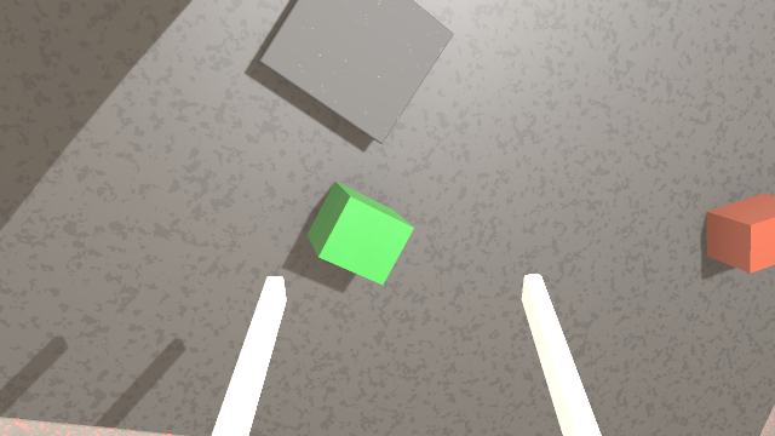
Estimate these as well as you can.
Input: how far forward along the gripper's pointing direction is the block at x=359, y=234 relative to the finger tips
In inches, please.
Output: Around 8 in forward.
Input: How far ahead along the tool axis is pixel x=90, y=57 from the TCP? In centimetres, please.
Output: 22 cm forward.
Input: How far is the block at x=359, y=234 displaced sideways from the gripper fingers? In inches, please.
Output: Approximately 1 in left.
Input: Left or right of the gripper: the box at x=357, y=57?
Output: Left, I think.
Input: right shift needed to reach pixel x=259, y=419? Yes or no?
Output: no
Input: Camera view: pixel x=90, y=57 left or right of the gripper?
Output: left
